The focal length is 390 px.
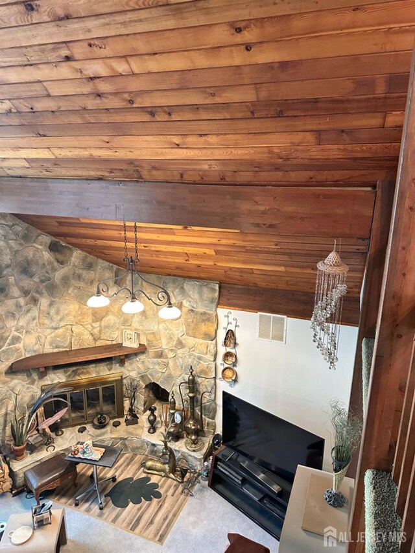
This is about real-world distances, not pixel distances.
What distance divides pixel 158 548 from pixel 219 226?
323 cm

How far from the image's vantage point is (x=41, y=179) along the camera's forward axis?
3.35 m

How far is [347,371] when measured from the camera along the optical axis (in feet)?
13.2

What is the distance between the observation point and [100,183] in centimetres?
306

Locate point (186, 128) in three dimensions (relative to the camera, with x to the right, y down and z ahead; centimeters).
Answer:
(-12, -85, 225)

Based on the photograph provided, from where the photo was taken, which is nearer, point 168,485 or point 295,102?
point 295,102

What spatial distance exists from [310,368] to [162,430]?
85.4 inches

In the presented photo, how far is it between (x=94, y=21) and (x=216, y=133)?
801 millimetres

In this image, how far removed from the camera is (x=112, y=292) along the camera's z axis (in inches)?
199

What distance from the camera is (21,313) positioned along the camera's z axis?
462 cm

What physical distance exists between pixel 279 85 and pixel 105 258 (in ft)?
11.9

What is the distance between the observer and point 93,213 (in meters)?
3.11

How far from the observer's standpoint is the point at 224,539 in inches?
156

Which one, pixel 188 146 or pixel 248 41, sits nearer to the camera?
pixel 248 41

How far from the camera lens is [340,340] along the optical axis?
3.95 metres

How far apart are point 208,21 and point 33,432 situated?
4758 millimetres

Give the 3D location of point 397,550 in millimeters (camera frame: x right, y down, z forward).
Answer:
(599, 865, 1247)

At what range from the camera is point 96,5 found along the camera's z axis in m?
1.67

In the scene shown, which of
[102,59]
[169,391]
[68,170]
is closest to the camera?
[102,59]

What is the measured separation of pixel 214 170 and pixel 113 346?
3.37 meters

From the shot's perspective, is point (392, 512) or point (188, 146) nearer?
point (392, 512)

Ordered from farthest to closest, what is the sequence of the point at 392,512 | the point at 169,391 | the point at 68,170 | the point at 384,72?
1. the point at 169,391
2. the point at 68,170
3. the point at 384,72
4. the point at 392,512

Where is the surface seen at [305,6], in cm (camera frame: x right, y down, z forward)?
(36, -100, 146)
